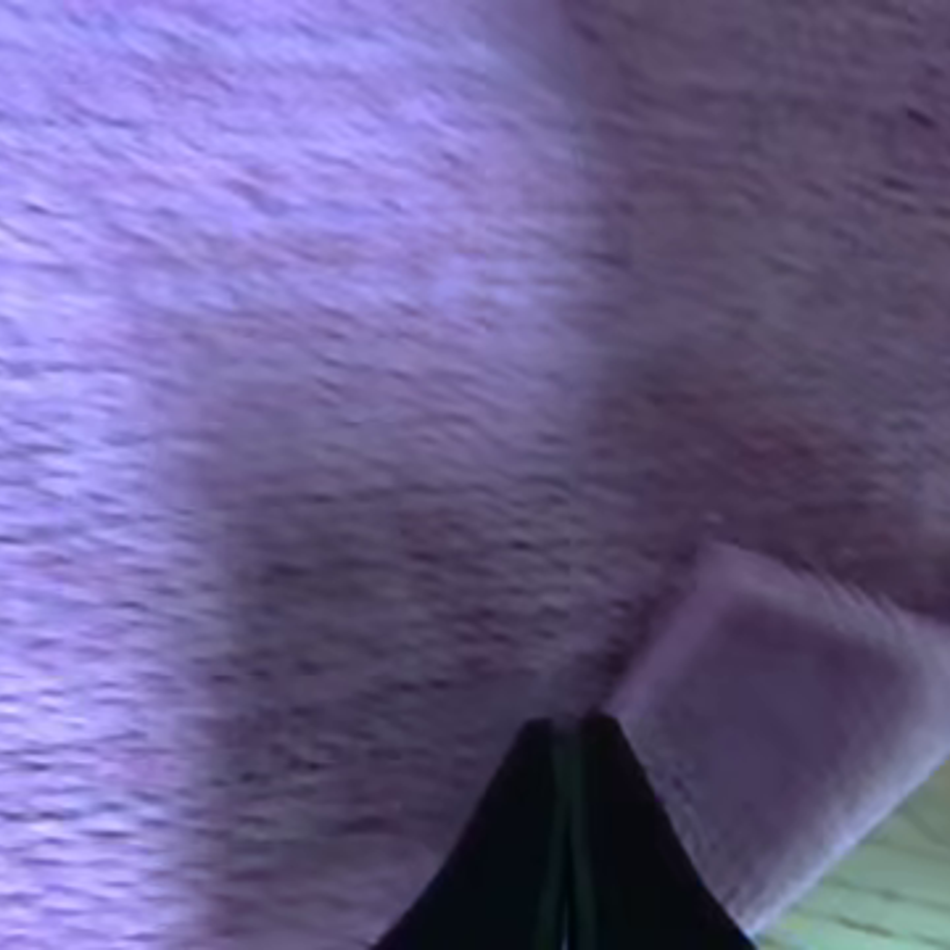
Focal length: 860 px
(1) In the wrist view, how should the gripper be shifted to sit in line with the cloth located at (302, 325)? In cm, please. Reply in plain English.
Solution: Move 2.6cm left and 4.9cm up to align with the cloth located at (302, 325).
(2) How much reach is still needed along the approach axis to get level with the cloth located at (302, 325)? In cm, please. Reply in plain English.
Solution: 1.2cm.
